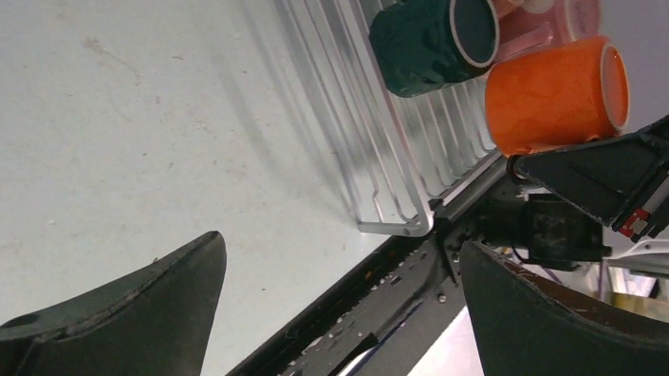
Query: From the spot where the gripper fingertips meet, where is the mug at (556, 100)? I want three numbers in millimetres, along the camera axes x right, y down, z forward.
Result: (165, -96, 163)
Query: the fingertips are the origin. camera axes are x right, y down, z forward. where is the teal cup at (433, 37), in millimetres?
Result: (72, -148, 174)
